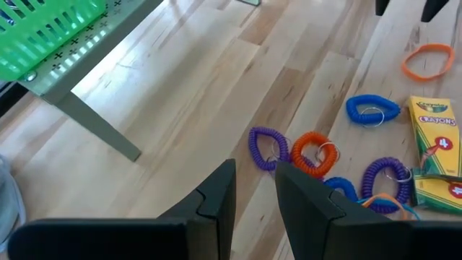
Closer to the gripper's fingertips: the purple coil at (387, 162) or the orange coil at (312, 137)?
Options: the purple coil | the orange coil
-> the orange coil
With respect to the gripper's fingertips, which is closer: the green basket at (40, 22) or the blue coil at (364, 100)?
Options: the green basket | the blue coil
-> the green basket
